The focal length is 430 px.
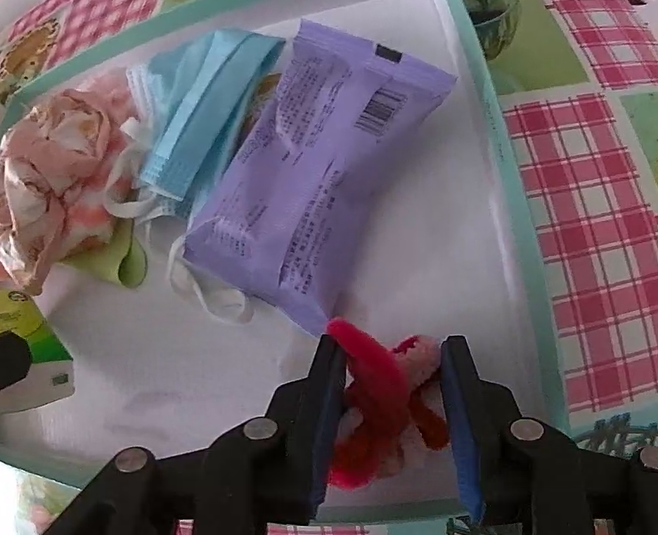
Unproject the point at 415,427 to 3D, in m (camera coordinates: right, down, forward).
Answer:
(0.021, 0.042, 0.105)

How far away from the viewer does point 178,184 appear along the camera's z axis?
15.0 cm

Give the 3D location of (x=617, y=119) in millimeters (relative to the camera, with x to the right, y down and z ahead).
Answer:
(115, -59, 138)

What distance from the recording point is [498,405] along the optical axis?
8.3 cm

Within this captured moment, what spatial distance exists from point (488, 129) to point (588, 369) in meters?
0.09

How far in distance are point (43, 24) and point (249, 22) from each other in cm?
28.4

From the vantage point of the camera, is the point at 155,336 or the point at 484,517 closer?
the point at 484,517

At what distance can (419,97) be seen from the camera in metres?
0.13

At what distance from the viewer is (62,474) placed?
6.50 inches

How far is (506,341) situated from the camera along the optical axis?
0.13 metres

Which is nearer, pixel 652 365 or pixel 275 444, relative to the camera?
pixel 275 444

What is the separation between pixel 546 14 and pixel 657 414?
0.602 ft

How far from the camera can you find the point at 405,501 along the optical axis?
0.12 metres

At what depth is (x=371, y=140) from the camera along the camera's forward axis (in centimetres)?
13.1

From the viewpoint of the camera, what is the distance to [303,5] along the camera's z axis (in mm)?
193

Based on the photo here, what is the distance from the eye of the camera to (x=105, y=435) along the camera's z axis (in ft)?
0.54

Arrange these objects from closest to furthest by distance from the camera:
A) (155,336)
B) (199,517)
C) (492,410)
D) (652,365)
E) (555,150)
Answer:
(199,517) → (492,410) → (652,365) → (555,150) → (155,336)

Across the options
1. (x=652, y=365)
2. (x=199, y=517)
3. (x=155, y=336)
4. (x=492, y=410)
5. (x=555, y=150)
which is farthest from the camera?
(x=155, y=336)

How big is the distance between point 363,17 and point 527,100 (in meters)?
0.09

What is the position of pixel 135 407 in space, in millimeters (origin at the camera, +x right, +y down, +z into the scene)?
(-82, 59, 162)

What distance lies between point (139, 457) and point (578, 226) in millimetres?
148

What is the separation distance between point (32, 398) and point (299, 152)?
14.0cm

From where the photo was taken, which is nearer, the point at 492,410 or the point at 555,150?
the point at 492,410
